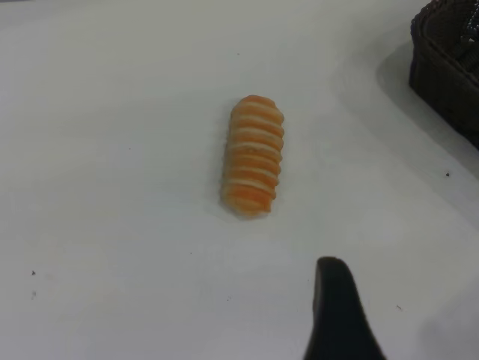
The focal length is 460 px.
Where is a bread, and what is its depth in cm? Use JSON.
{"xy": [253, 157], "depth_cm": 49.2}
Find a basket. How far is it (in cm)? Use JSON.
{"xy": [444, 67], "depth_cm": 51.4}
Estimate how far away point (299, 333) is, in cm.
45.9
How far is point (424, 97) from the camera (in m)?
0.600
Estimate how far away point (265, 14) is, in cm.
64.1
